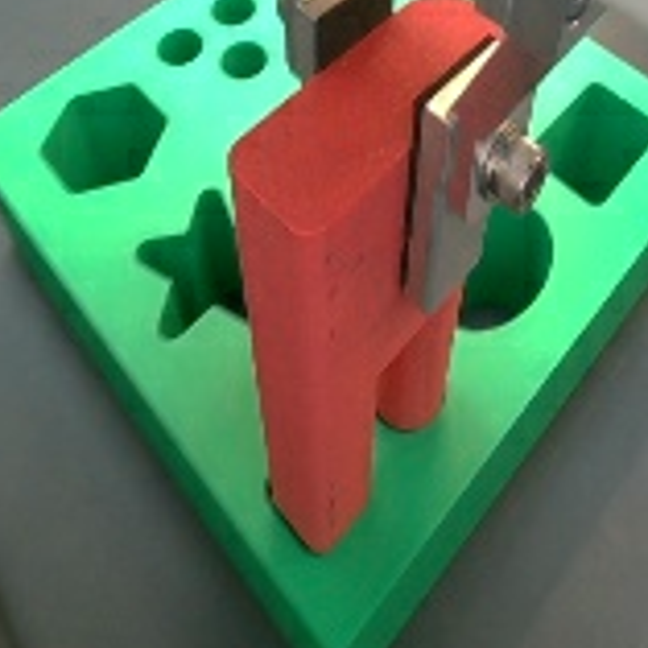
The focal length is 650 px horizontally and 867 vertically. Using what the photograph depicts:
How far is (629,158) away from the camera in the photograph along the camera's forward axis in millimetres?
287

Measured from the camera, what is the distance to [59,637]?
0.229 metres

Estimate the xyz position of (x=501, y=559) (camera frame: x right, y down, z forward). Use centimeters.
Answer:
(6.6, 6.6, 23.6)

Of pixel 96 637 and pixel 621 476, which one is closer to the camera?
pixel 96 637

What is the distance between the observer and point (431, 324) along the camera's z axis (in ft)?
0.580

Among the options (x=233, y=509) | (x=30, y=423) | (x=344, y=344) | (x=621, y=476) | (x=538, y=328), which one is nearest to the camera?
(x=344, y=344)

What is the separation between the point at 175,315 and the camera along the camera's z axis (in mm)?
243

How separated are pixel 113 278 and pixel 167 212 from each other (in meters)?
0.029

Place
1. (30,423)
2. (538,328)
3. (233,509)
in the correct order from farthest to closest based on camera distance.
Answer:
(30,423) > (538,328) > (233,509)

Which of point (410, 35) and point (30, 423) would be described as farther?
point (30, 423)

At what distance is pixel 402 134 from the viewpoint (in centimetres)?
12.2

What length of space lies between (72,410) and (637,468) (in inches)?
9.12

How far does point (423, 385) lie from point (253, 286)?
0.248 feet

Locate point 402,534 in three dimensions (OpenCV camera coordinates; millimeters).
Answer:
(23, 47, 190)

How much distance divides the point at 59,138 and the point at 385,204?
0.691 ft

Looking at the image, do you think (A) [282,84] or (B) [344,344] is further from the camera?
(A) [282,84]

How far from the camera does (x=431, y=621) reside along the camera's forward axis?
22.7 centimetres

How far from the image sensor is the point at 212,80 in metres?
0.291

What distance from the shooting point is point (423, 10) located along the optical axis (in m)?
0.139

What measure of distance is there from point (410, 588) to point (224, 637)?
0.071m

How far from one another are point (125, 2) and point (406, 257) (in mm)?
333

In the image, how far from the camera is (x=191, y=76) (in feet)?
0.960

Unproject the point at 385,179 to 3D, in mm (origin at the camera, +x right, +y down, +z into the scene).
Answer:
(11, -20, 120)
